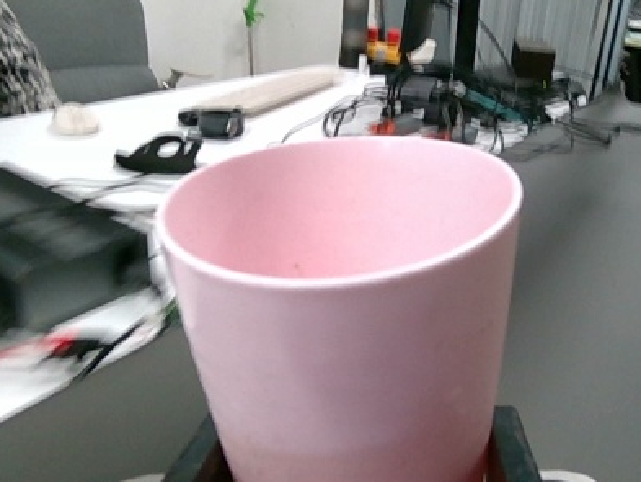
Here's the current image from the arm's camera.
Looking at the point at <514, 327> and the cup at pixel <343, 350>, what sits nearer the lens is the cup at pixel <343, 350>.
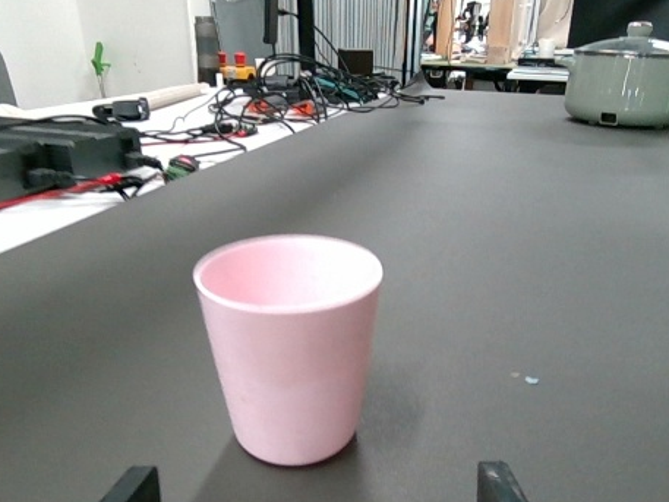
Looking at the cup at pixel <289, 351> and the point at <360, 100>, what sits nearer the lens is the cup at pixel <289, 351>.
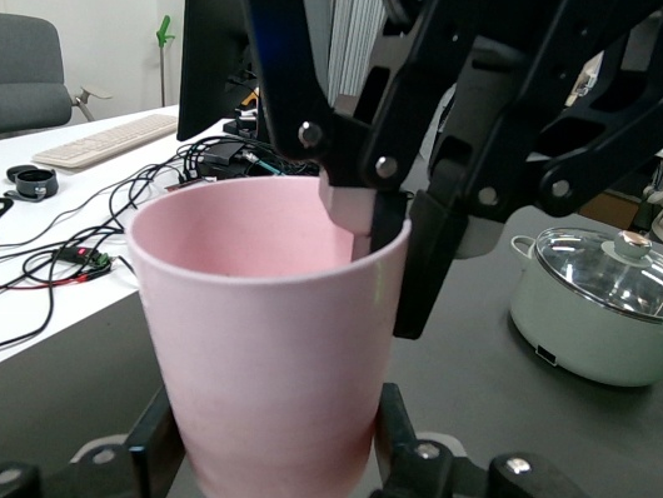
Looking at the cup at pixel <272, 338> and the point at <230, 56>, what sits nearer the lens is the cup at pixel <272, 338>.
